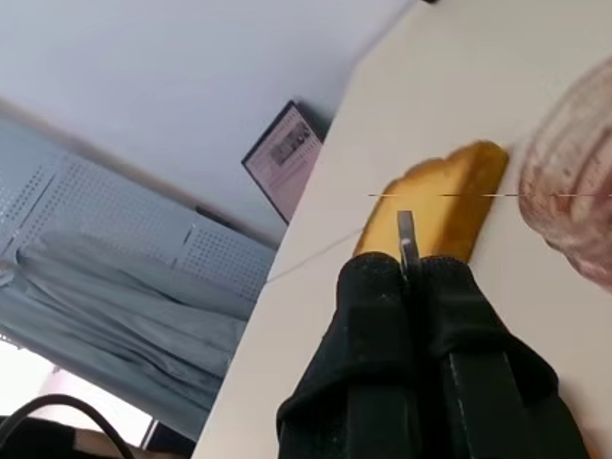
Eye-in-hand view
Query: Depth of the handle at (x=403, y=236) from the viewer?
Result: 4.0 inches
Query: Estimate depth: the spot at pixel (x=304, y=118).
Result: 40.0 inches
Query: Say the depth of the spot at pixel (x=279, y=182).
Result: 47.1 inches
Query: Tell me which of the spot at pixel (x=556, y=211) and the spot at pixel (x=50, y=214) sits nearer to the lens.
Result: the spot at pixel (x=556, y=211)
